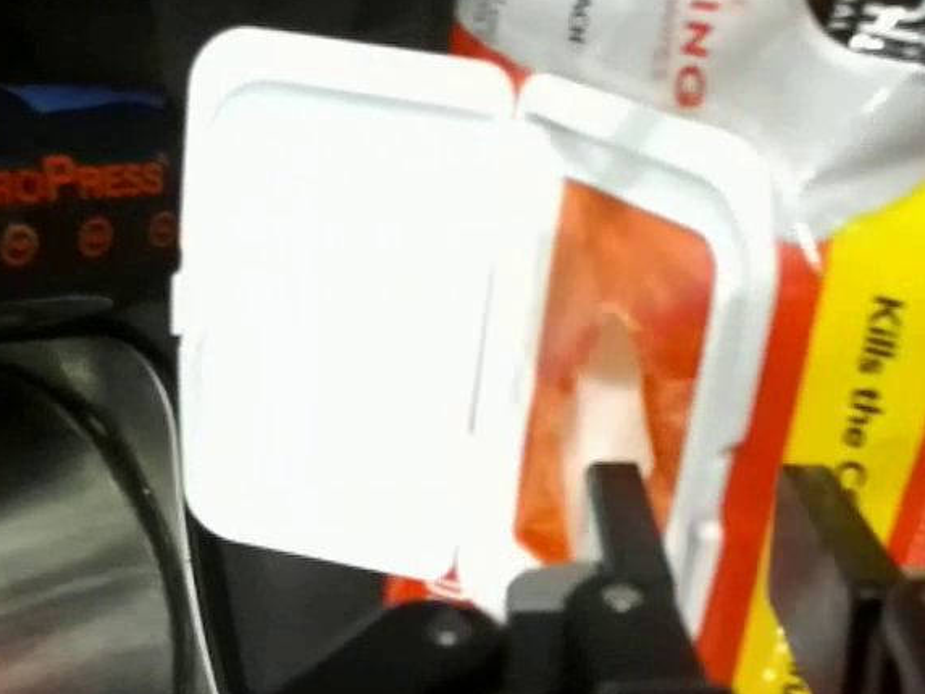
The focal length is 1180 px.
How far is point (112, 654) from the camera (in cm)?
34.1
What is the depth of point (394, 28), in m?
0.30
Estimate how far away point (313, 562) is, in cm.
35.1
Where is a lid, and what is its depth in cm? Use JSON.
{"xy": [373, 163], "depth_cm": 21.6}
